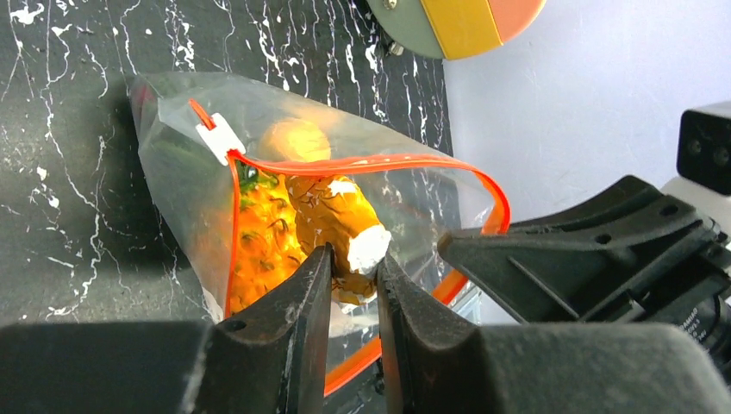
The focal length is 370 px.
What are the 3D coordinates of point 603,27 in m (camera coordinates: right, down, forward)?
(0.399, -0.298, 0.599)

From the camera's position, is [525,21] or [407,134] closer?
[525,21]

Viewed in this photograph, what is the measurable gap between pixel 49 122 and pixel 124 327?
0.32m

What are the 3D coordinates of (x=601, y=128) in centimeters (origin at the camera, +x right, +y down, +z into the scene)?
(41.5, -14.0, 63.3)

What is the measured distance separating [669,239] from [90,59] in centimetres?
40.0

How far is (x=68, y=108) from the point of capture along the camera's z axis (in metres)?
0.28

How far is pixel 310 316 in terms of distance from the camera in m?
0.10

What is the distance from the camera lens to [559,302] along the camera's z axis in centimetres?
20.1

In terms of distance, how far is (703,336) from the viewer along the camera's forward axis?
198 mm

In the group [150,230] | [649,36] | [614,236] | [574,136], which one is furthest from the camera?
[574,136]

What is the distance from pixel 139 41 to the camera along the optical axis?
12.37 inches

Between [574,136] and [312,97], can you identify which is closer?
[312,97]

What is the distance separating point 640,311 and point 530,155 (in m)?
0.58

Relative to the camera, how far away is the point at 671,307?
18.0cm

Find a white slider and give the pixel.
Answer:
(215, 139)

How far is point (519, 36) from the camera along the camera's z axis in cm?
67.8

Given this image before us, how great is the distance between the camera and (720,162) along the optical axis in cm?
19.5

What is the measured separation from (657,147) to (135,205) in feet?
2.40
